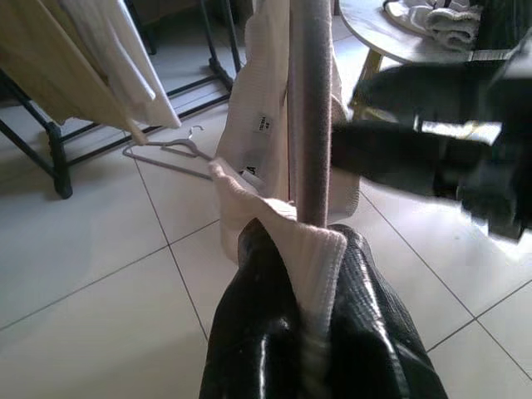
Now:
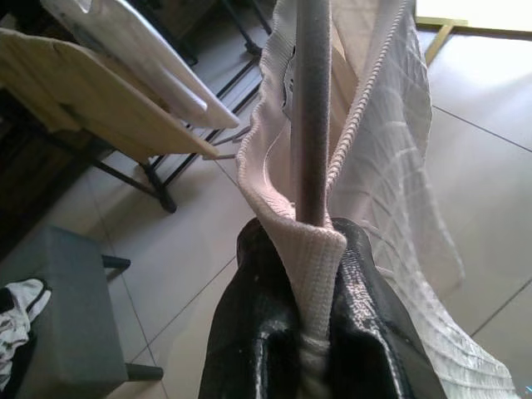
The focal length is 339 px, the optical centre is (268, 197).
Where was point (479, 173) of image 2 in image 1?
[379, 262]
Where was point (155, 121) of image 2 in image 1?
[83, 96]
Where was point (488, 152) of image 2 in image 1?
[391, 246]
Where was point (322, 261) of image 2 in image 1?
on the gripper
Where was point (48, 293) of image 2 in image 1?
out of view
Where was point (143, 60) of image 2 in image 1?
[93, 28]
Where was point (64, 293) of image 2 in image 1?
out of view
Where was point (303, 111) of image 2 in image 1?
on the gripper
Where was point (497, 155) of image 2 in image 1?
[398, 251]
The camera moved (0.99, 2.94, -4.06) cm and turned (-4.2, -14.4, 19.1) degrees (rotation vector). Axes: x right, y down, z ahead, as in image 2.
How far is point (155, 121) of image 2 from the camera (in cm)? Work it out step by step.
In image 1: (83, 96)
Lens distortion: small
Without the rotation = (83, 96) rotated by (4.2, 14.4, -19.1) degrees = (155, 129)
Disparity in y = 129 - 121 = 8 px, too small to triangulate
Depth ≈ 94.6 cm
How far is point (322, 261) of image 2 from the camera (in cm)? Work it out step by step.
In image 1: it moves with the camera, so can't triangulate
Depth ≈ 5.7 cm
